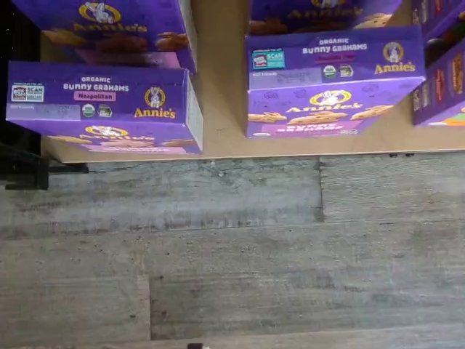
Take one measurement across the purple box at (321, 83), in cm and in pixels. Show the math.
Actual size ≈ 13.6 cm
Opposite edges: (248, 88), (424, 77)
Size in the image = √((424 − 248)² + (88 − 77)²) = 176 px
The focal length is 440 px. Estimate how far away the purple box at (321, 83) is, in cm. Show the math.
Distance from the camera = focal length × actual size ÷ size in the image = 440 × 13.6 ÷ 176 = 34.0 cm
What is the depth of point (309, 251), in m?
0.59
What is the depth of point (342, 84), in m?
0.34
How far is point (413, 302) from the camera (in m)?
0.58
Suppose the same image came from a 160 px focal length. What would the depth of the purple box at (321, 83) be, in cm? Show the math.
Distance from the camera = focal length × actual size ÷ size in the image = 160 × 13.6 ÷ 176 = 12.4 cm
